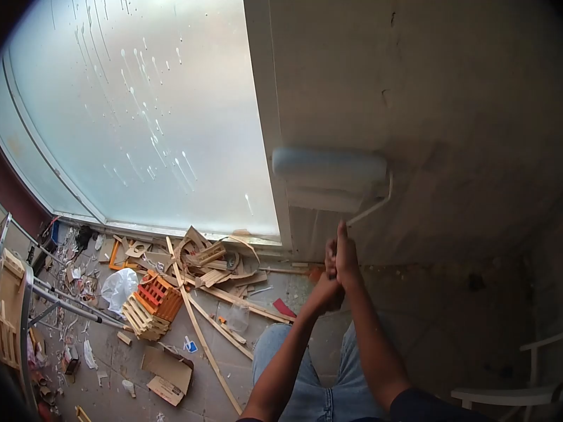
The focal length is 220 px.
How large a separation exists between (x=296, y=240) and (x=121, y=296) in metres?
0.96

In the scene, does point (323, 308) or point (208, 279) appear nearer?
point (323, 308)

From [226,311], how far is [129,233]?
2.583 feet

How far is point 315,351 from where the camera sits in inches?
29.70

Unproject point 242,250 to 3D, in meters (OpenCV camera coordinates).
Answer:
(-0.174, 0.176, 0.940)

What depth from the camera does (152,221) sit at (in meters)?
0.98

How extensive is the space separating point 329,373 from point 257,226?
71.6 cm

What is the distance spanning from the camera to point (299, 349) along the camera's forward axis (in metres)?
0.37

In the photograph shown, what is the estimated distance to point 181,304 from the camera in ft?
2.81

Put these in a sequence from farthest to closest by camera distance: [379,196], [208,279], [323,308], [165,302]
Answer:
[208,279]
[165,302]
[379,196]
[323,308]

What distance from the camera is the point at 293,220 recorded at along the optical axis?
68.4 centimetres

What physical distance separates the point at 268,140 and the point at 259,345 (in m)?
0.55

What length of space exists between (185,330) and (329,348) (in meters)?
0.64

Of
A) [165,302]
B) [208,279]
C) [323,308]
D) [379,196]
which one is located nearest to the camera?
[323,308]

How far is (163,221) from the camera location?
3.234 feet

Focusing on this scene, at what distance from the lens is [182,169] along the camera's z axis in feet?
2.12

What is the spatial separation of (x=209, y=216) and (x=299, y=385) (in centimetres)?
71.9

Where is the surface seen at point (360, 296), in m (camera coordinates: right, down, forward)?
(0.149, 0.163, 0.367)

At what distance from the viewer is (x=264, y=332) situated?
0.56 metres

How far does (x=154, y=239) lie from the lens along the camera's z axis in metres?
1.02

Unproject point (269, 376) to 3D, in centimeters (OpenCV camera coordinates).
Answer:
(-2.8, 32.4, 33.0)

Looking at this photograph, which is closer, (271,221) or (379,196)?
(379,196)

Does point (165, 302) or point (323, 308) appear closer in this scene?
point (323, 308)
